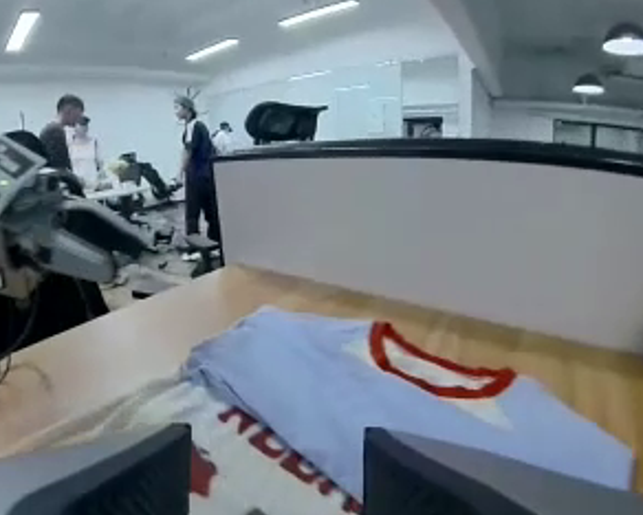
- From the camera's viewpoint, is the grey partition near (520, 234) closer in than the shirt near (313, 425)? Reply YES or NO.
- NO
